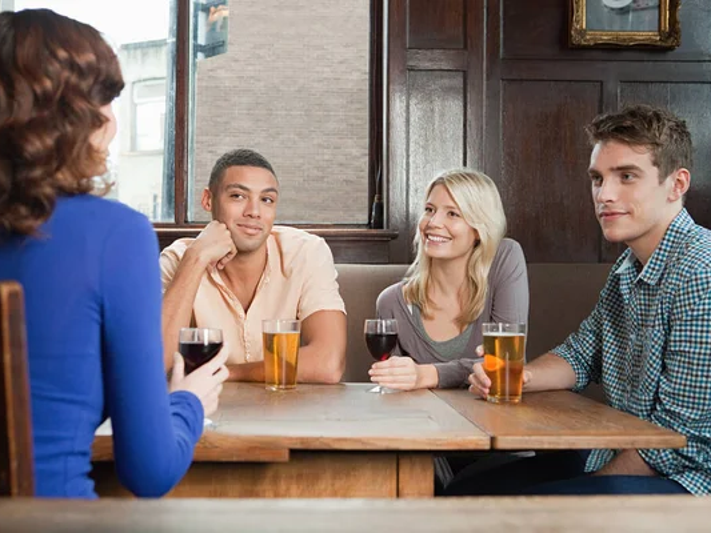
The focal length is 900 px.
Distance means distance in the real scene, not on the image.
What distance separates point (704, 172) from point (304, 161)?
1766 millimetres

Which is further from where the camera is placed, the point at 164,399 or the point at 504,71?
the point at 504,71

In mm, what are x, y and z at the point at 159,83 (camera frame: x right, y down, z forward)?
(-858, -802, 3955)

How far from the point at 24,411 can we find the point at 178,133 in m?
3.03

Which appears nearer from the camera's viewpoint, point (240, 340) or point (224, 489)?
point (224, 489)

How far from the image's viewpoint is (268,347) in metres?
2.05

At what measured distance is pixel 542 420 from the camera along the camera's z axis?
1.68 m

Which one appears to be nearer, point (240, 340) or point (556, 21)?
point (240, 340)

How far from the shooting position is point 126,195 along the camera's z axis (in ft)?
13.4

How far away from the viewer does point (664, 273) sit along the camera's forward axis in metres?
2.04

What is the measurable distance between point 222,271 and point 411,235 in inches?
48.7

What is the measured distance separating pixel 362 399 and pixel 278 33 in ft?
8.93

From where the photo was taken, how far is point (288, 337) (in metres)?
2.01

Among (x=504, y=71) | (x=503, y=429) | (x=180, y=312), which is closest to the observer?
(x=503, y=429)

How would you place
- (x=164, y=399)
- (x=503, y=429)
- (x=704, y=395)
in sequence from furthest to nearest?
(x=704, y=395) > (x=503, y=429) > (x=164, y=399)

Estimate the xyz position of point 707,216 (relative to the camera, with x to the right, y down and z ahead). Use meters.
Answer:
(1.49, -0.21, 3.85)

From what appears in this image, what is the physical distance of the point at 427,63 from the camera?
3.74 m

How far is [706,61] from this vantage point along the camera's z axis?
3.81m

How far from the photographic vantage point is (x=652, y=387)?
199cm

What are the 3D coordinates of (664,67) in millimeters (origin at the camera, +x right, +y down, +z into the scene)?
(1298, -837, 3804)

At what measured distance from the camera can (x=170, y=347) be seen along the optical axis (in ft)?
7.46

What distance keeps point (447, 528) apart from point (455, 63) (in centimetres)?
340

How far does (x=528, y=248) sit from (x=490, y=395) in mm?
1936
